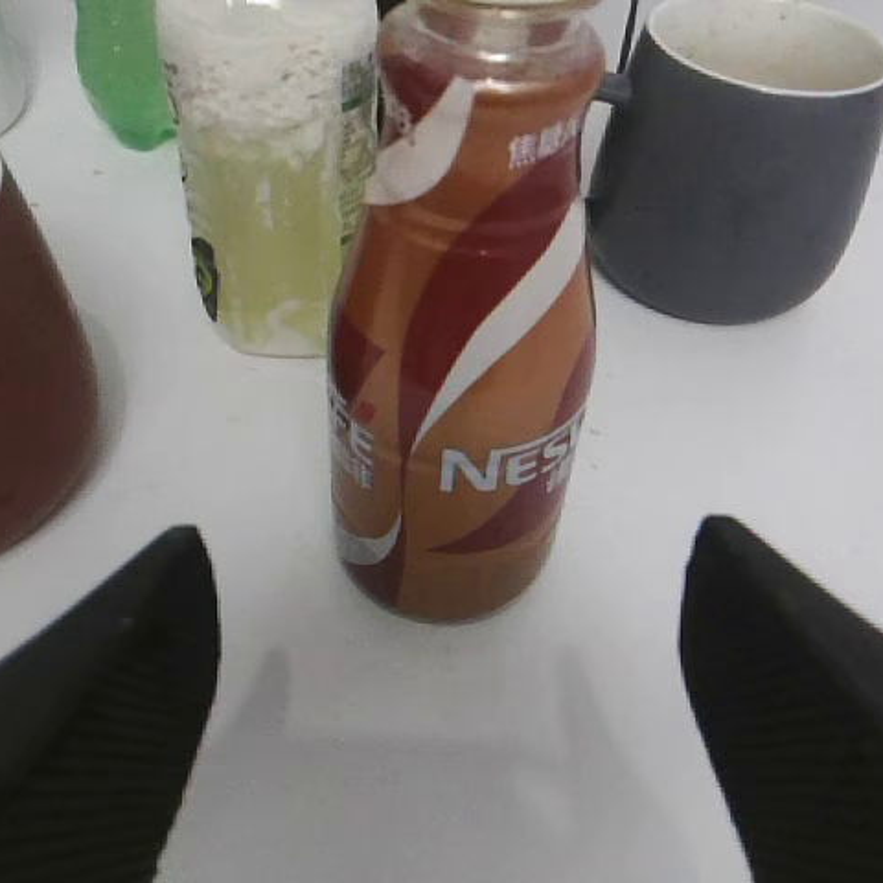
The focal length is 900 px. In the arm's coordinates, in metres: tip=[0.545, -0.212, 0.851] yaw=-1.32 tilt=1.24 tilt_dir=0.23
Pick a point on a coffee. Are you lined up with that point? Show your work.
Coffee: at (466, 352)
Where the gripper would land if lowered vertically: (422, 848)
Gap right in the image ≈ 0.002 m
Gap up in the image ≈ 0.052 m
Image right, in the arm's axes = (cos(yaw), sin(yaw)) = (cos(-1.32), sin(-1.32)) = (0.248, -0.969)
Image up, in the arm's axes = (-sin(yaw), cos(yaw)) = (0.969, 0.248)
Move = gap right × image right + gap up × image up = 0.002 × (0.248, -0.969) + 0.052 × (0.969, 0.248) = (0.051, 0.011) m
Target = tip + move = (0.545, -0.212) + (0.051, 0.011) = (0.596, -0.201) m
Distance to move = √(0.051² + 0.011²) = 0.052 m
Lined up (within 0.02 m)? 0.052 ≥ 0.02, so no
